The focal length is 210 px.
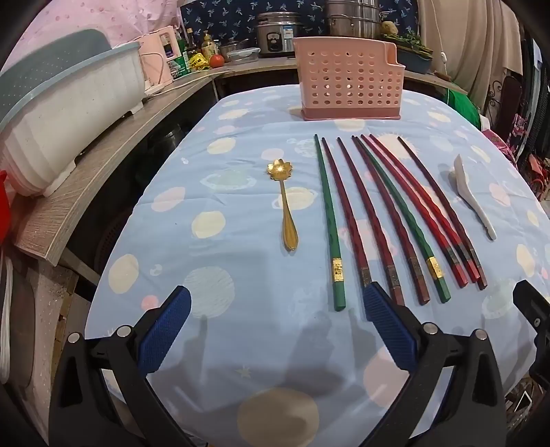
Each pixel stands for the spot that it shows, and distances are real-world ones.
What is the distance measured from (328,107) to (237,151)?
166mm

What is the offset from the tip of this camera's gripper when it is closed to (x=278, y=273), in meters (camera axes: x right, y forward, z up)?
(0.002, 0.029, -0.004)

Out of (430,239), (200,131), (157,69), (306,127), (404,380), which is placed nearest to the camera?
(404,380)

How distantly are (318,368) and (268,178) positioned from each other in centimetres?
19.2

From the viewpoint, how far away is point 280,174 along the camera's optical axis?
0.232 meters

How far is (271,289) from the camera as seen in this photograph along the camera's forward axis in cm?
15.2

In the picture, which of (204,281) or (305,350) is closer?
(305,350)

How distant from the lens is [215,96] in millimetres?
681

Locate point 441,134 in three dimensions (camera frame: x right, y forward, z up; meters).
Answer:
(0.294, 0.264, 0.157)

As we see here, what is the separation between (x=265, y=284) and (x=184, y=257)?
8.2cm

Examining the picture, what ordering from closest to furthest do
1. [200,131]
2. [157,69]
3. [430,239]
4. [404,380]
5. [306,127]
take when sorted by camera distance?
[404,380], [430,239], [306,127], [200,131], [157,69]

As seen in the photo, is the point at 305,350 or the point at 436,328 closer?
the point at 436,328

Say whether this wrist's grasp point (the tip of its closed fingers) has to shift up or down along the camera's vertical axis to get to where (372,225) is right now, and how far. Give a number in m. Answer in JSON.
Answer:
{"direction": "up", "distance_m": 0.033}

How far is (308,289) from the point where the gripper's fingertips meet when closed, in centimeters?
3.3

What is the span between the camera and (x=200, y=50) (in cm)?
79.9

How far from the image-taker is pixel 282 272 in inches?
6.30

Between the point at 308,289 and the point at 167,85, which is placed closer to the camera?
the point at 308,289

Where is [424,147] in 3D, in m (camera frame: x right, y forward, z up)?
(0.220, 0.242, 0.112)

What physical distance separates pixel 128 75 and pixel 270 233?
1.537 feet

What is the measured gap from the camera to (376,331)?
0.389 feet

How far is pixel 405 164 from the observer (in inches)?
8.79

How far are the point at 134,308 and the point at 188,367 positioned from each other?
0.256 ft

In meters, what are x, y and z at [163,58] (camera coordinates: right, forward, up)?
(-0.408, 0.508, 0.597)

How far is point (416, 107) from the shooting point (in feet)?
1.141

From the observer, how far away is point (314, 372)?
0.358ft

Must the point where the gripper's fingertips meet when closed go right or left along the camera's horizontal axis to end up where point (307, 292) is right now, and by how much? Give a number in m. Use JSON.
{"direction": "right", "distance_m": 0.023}

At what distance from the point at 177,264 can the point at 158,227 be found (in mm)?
61
